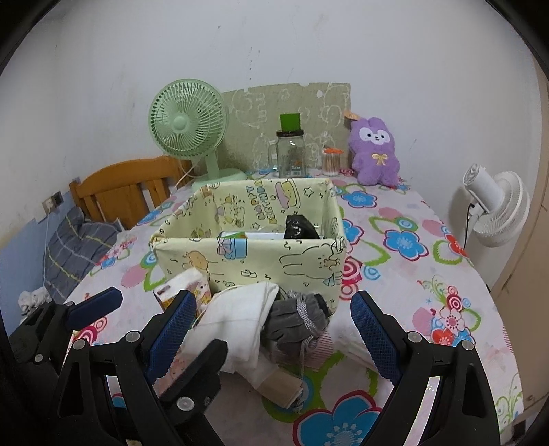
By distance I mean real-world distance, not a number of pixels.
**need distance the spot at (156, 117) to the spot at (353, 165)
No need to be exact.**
About 53 centimetres.

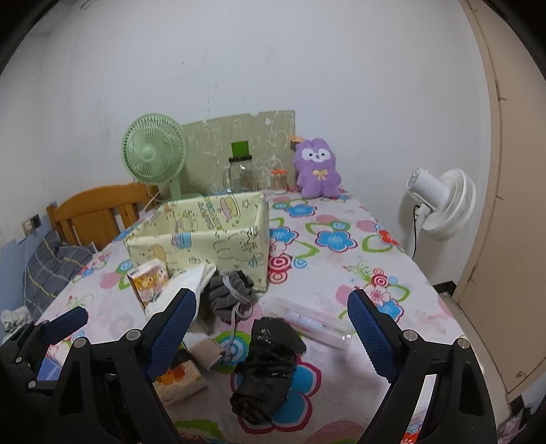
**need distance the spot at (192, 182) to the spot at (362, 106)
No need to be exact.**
About 70 centimetres.

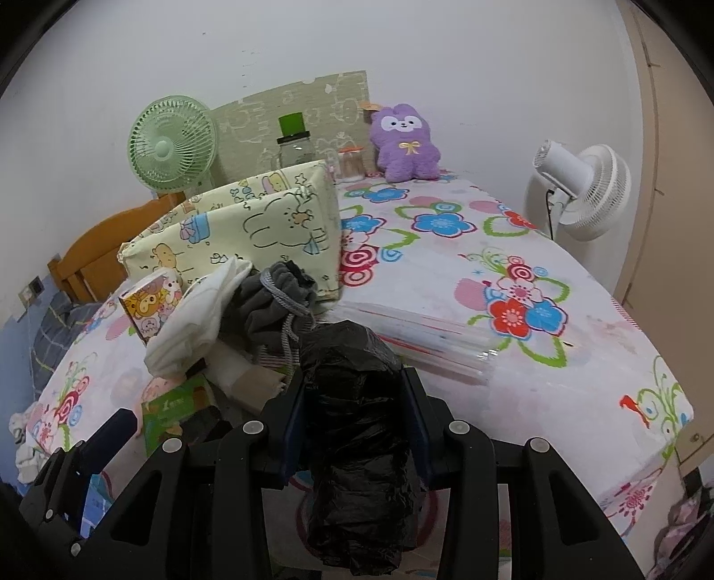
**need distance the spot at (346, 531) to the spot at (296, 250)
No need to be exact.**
About 18 centimetres.

